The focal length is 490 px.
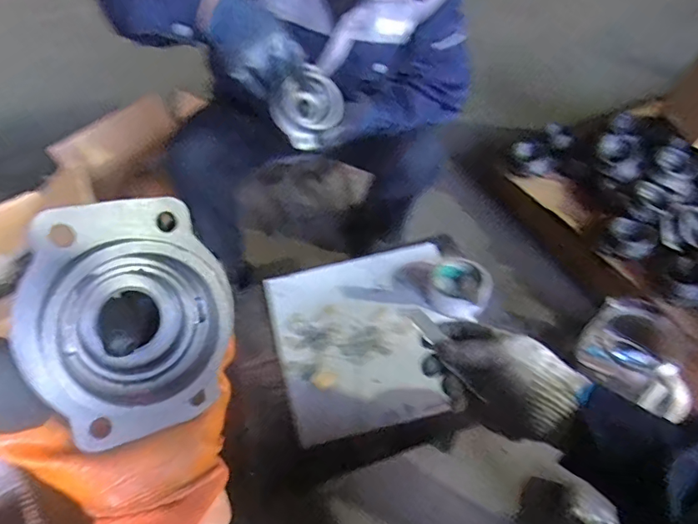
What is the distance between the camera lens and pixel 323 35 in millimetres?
815

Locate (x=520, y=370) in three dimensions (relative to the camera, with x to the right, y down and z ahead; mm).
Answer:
(138, 87, 397)

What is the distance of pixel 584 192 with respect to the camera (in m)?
1.232

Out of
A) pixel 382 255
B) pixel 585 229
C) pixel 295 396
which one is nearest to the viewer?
pixel 295 396

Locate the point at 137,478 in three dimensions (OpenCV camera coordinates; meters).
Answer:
(-0.110, 0.112, 0.255)

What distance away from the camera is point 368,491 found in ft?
3.015

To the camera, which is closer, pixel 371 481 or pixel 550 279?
pixel 371 481

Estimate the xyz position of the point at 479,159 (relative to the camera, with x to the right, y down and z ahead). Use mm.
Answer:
(357, -279, 1346)

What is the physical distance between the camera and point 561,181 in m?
1.290

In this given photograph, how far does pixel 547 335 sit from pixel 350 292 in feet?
1.854

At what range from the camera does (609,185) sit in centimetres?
121.4

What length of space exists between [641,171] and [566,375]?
1013mm

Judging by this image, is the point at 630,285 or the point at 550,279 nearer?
the point at 630,285

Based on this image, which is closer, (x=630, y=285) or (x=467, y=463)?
(x=467, y=463)

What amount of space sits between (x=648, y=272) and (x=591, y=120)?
0.597 m

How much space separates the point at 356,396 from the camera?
26.98 inches

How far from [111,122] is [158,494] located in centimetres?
133.2

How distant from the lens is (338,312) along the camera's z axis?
2.631 feet

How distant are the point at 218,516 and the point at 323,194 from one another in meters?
1.186

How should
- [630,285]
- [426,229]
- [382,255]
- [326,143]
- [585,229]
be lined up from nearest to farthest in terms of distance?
[326,143]
[382,255]
[630,285]
[585,229]
[426,229]

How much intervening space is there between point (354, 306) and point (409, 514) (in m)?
0.406

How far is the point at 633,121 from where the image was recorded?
1.379 m

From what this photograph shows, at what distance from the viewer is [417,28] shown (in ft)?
2.728
